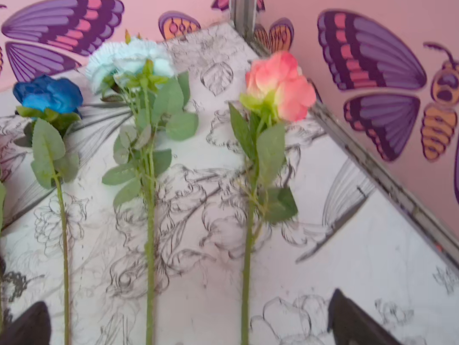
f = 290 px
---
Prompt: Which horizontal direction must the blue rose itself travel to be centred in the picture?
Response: right

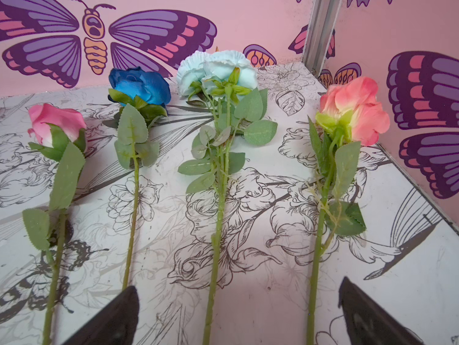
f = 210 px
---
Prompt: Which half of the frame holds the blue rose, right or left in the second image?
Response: left

